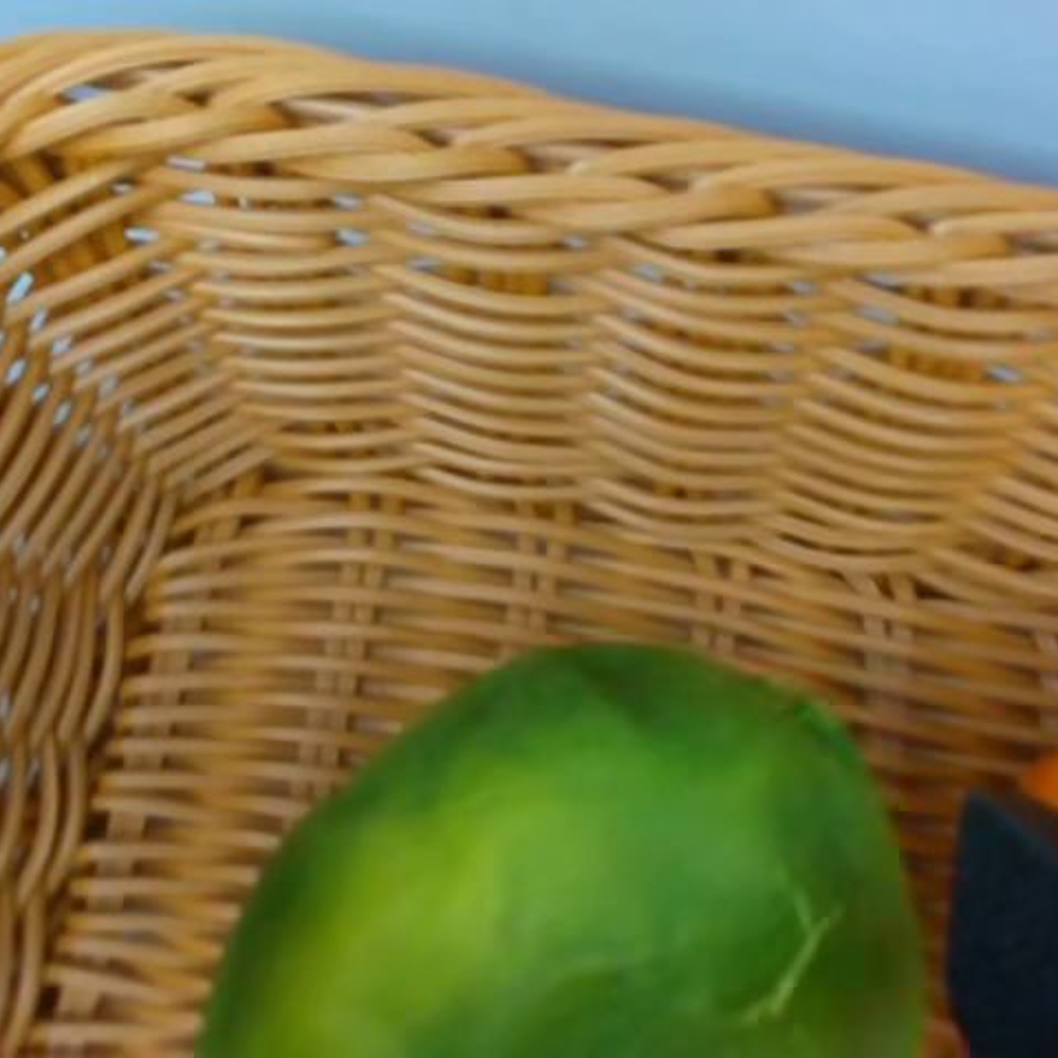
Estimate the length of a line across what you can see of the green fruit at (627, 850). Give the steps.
True size ≈ 6.4 cm
Opposite edges: (278, 850), (898, 850)
Apparent size = 898 - 278 = 620 px
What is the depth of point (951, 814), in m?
0.181
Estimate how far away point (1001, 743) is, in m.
0.184
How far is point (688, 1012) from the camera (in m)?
0.118
